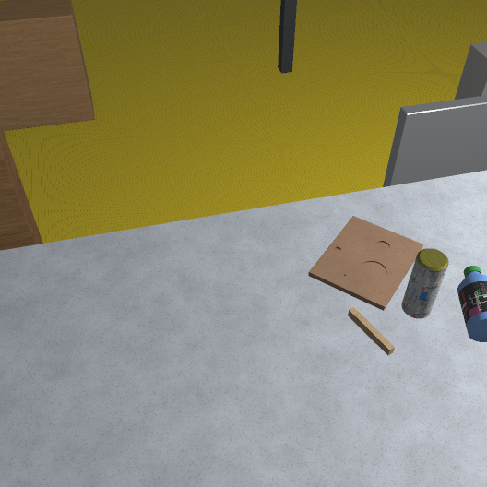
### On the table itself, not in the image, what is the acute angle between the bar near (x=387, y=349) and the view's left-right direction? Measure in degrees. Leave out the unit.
56

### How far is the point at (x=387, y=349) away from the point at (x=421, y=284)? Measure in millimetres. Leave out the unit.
124

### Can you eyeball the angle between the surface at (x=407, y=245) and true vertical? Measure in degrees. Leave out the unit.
90

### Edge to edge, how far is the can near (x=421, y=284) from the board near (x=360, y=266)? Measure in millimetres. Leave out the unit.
21

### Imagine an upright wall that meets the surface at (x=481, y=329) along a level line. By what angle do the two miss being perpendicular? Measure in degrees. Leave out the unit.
90

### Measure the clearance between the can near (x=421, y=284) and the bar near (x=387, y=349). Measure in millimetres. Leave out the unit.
76

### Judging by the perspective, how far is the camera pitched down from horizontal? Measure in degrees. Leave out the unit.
45

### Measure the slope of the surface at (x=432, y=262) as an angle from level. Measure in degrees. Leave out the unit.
1

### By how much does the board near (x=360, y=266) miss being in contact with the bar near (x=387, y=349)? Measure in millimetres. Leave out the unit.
35

